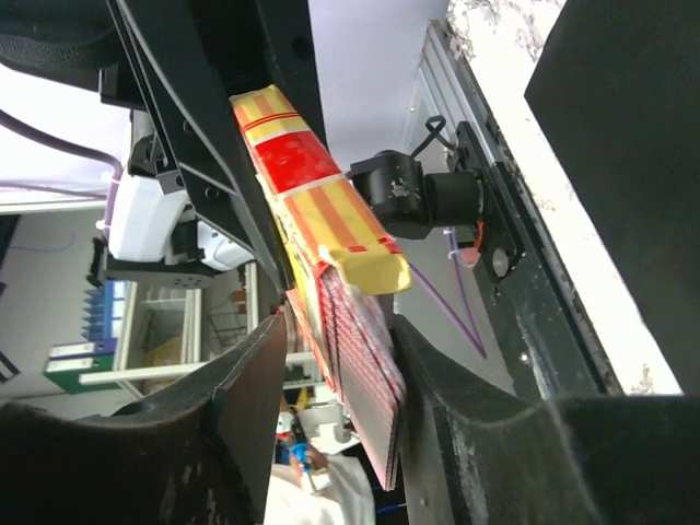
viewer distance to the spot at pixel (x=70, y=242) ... 269 cm.
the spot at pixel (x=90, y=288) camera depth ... 252 cm.
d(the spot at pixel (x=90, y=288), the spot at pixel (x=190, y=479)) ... 291 cm.
